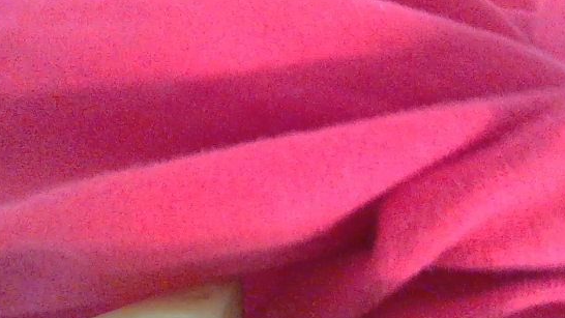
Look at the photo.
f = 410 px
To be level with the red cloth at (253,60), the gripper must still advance 30 mm.
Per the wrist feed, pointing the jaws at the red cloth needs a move up.
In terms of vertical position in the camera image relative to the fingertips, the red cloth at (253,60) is further up.
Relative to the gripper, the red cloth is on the left.
